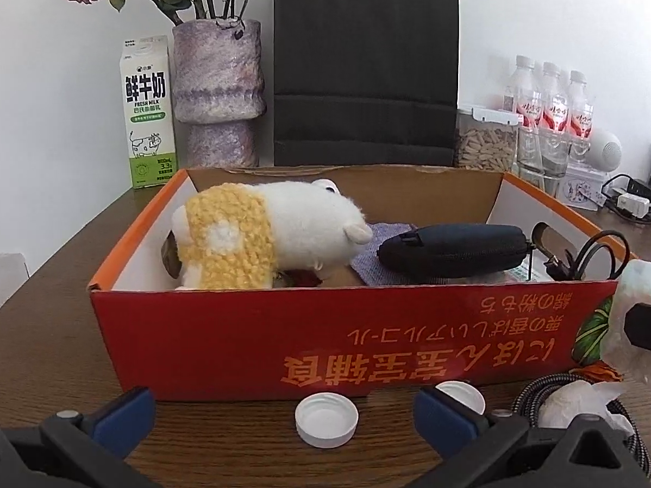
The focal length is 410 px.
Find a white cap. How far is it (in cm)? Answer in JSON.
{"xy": [325, 417], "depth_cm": 18.7}
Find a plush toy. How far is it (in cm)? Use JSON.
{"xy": [238, 233], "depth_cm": 22.1}
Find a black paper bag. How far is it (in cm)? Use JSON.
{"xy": [364, 42], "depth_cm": 46.2}
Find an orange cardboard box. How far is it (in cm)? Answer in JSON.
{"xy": [343, 336], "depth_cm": 18.2}
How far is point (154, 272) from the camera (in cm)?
23.4
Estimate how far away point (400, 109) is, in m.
0.499
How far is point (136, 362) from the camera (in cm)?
19.0
